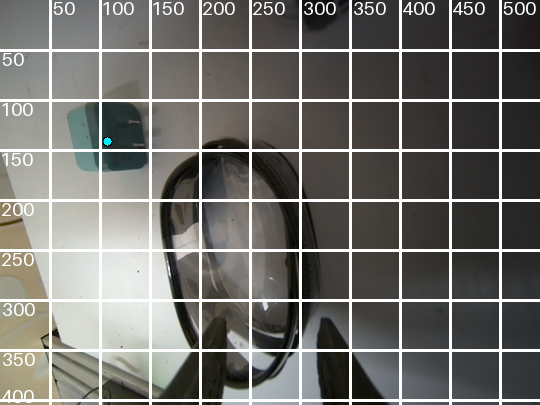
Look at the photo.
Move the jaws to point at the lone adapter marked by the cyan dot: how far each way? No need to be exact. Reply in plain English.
Before approaching the lone adapter marked by the cyan dot, the arm must first move 99mm left and 57mm up.
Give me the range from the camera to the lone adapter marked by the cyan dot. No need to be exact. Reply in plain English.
From the viewpoint of this photo, the lone adapter marked by the cyan dot is 137mm away.
